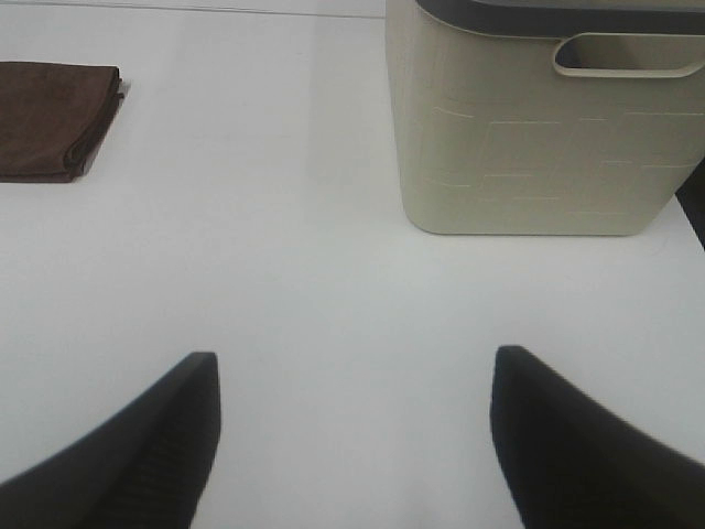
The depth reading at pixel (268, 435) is 35.5 centimeters.
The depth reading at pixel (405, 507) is 33.0 centimeters.
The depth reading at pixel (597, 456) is 7.7 centimeters.
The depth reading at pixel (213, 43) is 66.6 centimeters.
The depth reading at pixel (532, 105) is 35.3 centimeters.
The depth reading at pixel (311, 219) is 48.1 centimeters.
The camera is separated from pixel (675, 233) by 47.9 centimeters.
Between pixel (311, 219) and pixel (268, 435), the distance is 19.2 centimeters.
